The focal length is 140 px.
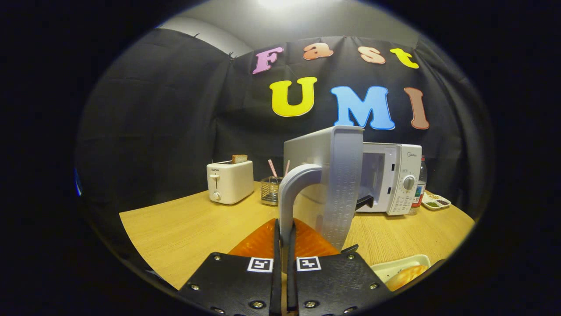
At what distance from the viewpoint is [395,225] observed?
0.273 m

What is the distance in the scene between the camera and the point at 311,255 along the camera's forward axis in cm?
7.8

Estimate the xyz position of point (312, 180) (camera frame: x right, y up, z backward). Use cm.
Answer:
(2.5, -1.6, -12.2)

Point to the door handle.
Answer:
(292, 193)

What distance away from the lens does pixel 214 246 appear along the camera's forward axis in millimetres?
233

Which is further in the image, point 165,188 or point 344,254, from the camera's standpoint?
point 165,188

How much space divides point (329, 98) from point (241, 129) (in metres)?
0.606

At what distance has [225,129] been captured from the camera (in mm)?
954

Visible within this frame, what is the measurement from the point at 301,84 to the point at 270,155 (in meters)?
0.547

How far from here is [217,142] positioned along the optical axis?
0.976 metres

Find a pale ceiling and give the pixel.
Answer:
(289, 22)

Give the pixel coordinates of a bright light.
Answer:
[280, 3]

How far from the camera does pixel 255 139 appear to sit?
0.896 metres

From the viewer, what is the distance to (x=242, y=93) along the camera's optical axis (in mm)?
907

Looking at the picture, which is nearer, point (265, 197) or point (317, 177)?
point (317, 177)

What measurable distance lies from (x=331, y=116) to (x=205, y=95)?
89.7cm

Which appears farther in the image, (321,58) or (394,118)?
(321,58)

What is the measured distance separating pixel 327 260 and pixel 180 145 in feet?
3.180

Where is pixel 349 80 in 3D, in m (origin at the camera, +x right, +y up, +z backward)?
(0.378, 0.549, -0.631)

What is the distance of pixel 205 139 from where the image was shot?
0.902 meters

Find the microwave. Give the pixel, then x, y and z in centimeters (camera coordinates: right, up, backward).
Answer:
(396, 177), at (30.7, -4.5, -30.3)
